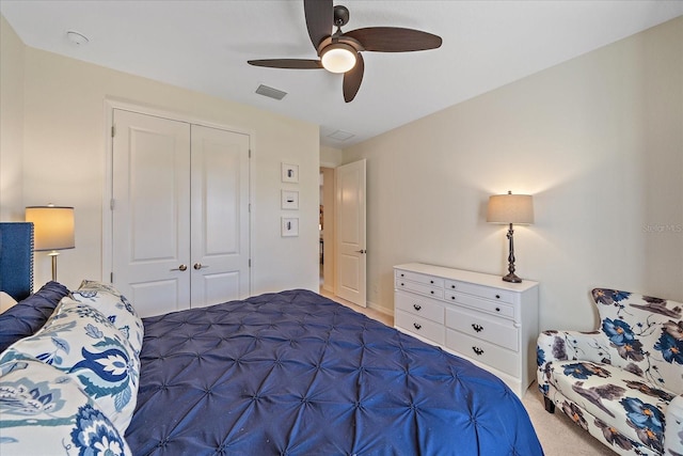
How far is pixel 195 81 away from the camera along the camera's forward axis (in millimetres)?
2535

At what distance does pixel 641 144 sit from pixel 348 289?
143 inches

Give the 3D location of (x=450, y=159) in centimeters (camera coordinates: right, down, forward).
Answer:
(126, -79, 307)

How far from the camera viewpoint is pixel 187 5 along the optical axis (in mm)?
1646

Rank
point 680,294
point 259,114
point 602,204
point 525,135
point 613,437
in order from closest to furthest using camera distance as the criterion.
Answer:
point 613,437 < point 680,294 < point 602,204 < point 525,135 < point 259,114

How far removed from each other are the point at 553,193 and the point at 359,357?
2.22 meters

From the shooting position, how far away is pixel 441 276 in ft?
8.77

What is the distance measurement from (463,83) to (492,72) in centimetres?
25

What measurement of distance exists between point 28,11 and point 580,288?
433 cm

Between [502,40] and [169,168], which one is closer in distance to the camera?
[502,40]

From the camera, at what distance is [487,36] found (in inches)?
74.2

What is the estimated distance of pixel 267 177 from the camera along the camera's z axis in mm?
3209

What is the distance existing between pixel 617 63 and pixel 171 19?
3.16 metres

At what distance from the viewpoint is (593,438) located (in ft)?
5.54

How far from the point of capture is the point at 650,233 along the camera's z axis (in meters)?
1.84

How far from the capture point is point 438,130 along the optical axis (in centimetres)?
320

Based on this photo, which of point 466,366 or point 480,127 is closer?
point 466,366

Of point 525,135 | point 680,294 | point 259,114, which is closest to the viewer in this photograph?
point 680,294

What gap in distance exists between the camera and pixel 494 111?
266cm

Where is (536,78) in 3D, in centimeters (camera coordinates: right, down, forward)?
(172, -132, 236)

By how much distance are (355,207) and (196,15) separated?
9.64 ft

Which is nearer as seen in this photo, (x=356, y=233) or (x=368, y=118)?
(x=368, y=118)

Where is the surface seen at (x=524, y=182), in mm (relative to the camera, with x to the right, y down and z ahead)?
(1696, -425, 2471)
